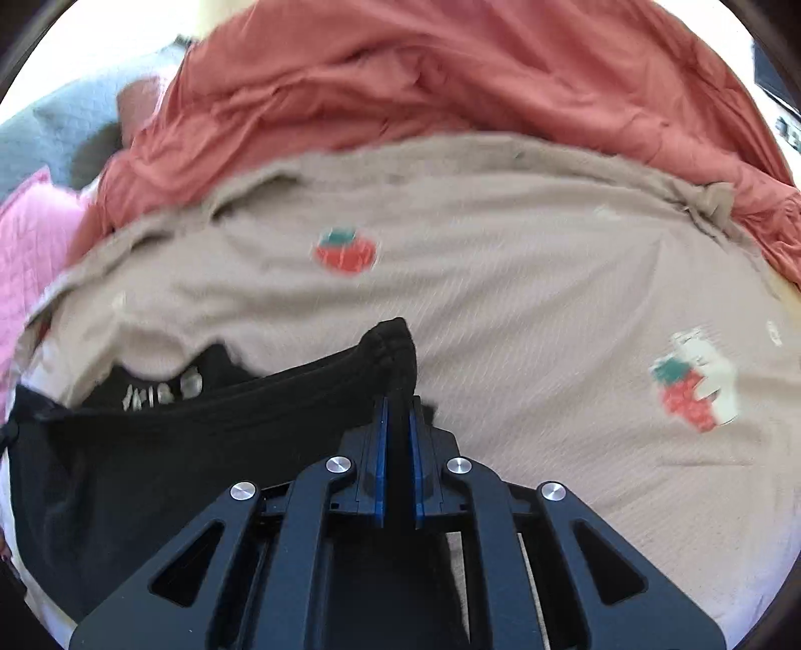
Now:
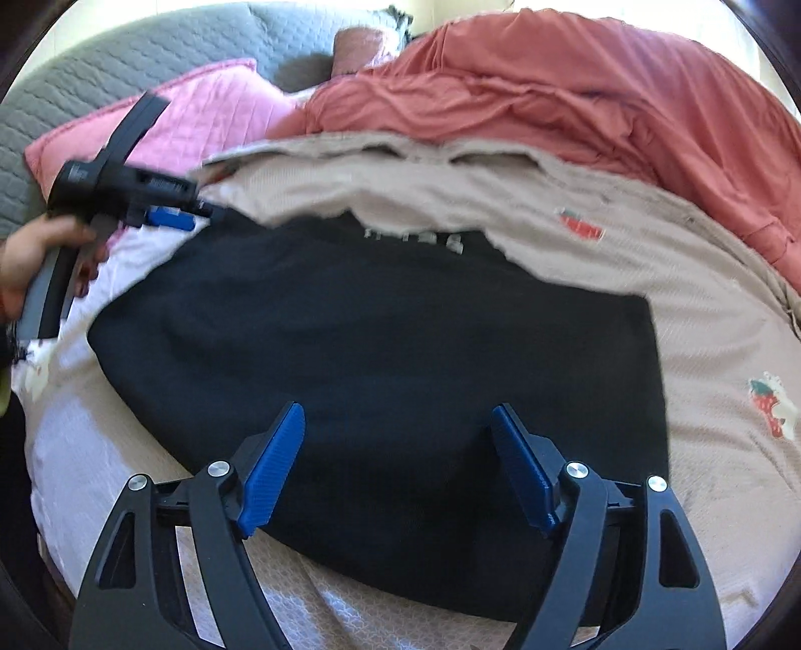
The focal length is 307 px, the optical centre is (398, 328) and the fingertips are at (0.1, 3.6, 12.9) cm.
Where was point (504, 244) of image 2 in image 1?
[246, 347]
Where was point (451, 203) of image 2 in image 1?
[199, 299]
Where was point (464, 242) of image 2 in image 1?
[202, 372]
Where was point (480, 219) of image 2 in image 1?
[225, 313]
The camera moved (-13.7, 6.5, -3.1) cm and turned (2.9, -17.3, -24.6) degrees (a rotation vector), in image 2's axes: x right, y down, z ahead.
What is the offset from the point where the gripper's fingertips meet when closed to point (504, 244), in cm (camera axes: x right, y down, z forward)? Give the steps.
In image 1: (246, 347)
Lens distortion: too large to triangulate
Depth by eye ≈ 26.4 cm
Right of the camera ≈ 9.8 cm
Down from the camera ≈ -7.7 cm
From the fingertips = (right, down, depth) − fingertips = (9.8, -7.7, 26.4) − (0.1, 3.6, 12.9) = (9.7, -11.3, 13.5) cm
If I closed now, would that point be between the fingertips? no
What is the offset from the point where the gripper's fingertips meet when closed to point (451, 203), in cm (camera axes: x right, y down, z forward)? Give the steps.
In image 1: (199, 299)
Lens distortion: too large to triangulate
Depth by eye ≈ 31.2 cm
Right of the camera ≈ 5.8 cm
Down from the camera ≈ -13.6 cm
From the fingertips = (right, down, depth) − fingertips = (5.8, -13.6, 31.2) − (0.1, 3.6, 12.9) = (5.7, -17.2, 18.3) cm
If I closed now, would that point be between the fingertips? no
